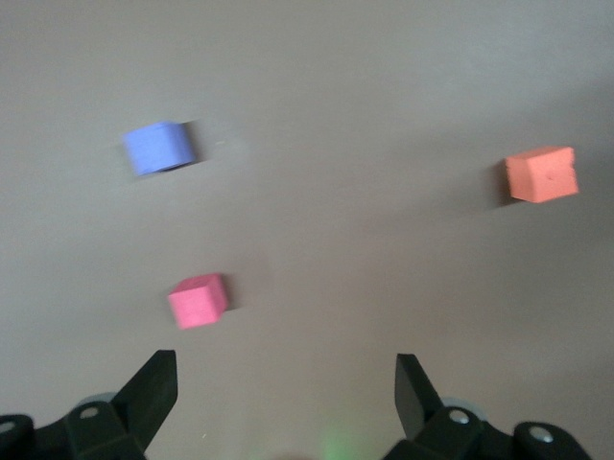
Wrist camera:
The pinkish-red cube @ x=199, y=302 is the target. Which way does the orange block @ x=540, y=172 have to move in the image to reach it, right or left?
left
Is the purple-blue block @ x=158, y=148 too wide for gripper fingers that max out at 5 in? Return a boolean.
false
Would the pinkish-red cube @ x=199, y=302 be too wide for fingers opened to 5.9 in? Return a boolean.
false
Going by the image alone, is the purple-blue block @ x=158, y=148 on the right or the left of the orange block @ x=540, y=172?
left
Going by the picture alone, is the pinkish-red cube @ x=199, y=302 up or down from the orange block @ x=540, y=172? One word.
down
